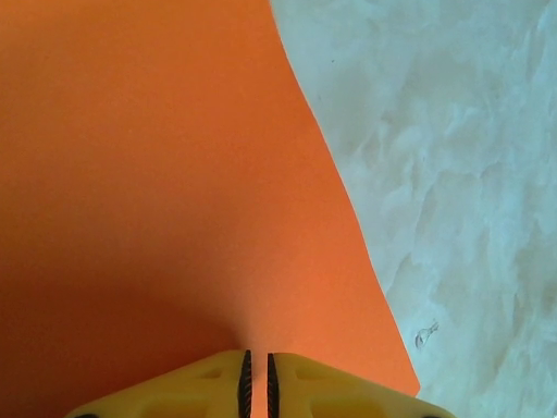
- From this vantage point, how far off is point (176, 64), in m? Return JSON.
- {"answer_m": 0.082}
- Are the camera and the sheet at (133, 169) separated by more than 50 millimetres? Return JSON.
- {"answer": true}
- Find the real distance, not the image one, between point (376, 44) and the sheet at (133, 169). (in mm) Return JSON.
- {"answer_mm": 80}
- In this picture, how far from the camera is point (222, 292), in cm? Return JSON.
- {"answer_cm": 9.0}
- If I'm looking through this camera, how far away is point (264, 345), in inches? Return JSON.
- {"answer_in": 3.9}
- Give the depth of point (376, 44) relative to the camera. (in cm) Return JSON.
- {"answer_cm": 12.1}
